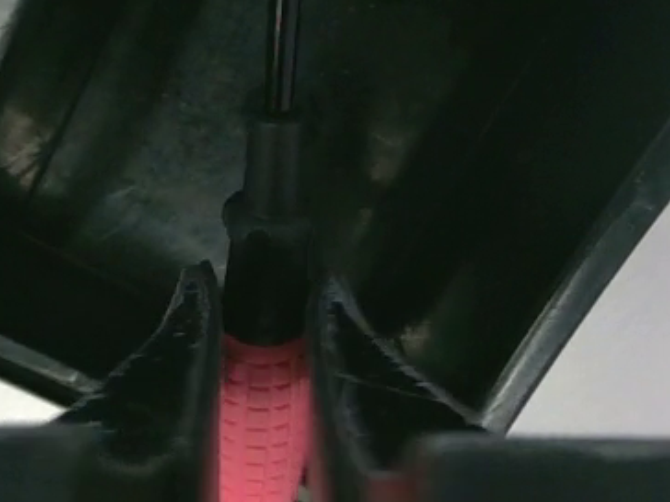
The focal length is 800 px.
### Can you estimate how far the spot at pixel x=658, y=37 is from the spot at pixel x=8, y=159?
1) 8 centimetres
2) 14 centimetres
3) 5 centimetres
2

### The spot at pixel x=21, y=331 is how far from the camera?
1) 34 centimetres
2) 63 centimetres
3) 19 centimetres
3

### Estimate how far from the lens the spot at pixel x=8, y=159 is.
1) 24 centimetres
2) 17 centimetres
2

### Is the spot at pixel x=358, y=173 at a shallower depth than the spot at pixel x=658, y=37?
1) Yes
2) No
2

